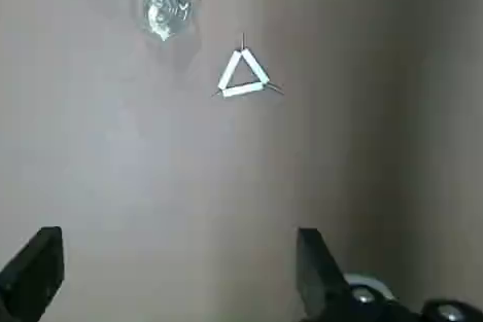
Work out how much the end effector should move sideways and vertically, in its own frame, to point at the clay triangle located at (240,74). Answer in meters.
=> 0.052 meters to the right, 0.041 meters up
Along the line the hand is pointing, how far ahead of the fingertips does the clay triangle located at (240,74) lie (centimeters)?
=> Around 41.2 centimeters
